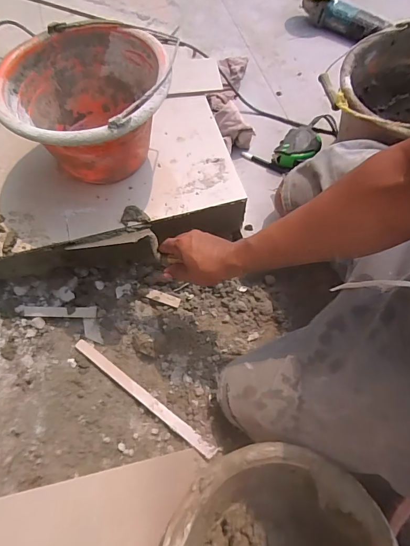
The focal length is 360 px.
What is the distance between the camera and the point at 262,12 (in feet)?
3.128

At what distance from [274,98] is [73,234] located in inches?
22.66

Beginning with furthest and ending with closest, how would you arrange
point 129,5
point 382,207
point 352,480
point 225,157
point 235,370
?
point 129,5, point 225,157, point 235,370, point 352,480, point 382,207

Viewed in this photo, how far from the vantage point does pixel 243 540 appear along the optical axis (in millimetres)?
492

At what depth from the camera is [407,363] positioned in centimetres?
42.6

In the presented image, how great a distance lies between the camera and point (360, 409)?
426 millimetres

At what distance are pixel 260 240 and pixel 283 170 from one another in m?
0.347

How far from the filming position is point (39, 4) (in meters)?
0.790

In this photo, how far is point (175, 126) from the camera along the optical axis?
0.652 meters

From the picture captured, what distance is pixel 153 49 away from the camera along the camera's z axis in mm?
506

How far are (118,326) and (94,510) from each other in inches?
12.63

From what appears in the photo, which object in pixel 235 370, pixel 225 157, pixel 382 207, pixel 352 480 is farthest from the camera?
pixel 225 157

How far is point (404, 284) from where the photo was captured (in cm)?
42.7

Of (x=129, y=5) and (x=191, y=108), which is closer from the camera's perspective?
(x=191, y=108)

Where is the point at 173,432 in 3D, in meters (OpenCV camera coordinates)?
(-0.053, 0.257, 0.614)

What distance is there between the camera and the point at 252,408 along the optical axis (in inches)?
20.02

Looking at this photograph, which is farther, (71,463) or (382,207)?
(71,463)

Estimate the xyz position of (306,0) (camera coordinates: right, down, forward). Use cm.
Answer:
(25.9, -69.3, 88.6)

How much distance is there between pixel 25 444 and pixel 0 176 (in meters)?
0.437

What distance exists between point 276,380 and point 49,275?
16.77 inches

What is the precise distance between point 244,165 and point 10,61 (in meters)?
0.452

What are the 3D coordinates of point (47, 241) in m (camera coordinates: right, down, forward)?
(-0.249, -0.051, 0.560)
